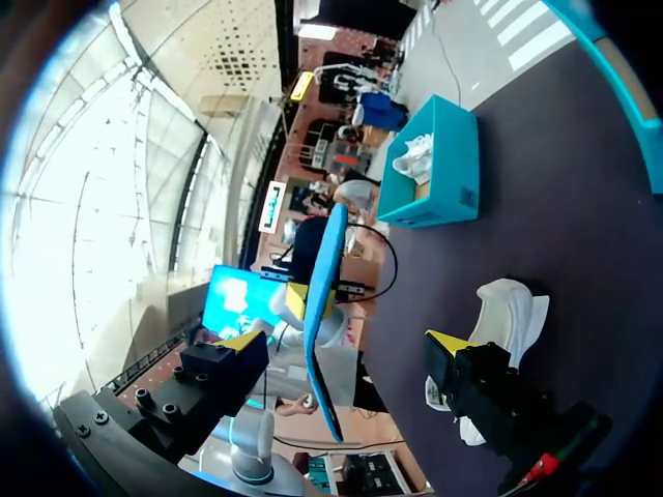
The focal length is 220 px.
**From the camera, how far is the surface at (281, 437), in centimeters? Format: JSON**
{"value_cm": 216.7}

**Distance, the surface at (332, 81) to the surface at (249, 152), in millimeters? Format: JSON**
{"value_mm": 3145}

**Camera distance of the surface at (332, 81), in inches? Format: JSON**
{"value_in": 166.3}

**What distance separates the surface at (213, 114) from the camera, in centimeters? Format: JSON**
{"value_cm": 437.7}

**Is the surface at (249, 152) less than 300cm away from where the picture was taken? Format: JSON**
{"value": false}

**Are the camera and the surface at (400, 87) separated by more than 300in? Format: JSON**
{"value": false}

